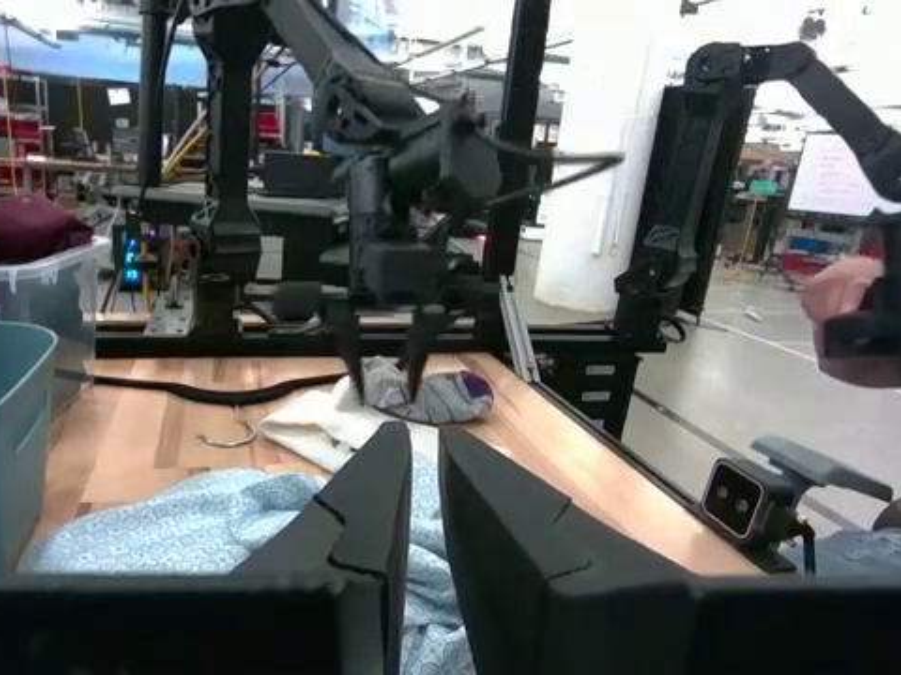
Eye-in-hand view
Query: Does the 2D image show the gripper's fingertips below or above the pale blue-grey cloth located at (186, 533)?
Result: above
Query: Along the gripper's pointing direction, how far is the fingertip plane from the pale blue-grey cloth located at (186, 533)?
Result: about 6.5 inches
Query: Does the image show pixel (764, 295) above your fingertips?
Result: yes
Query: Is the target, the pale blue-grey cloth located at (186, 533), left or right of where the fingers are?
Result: left
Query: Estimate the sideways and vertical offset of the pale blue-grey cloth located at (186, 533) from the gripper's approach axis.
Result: left by 4.2 inches, down by 5.8 inches
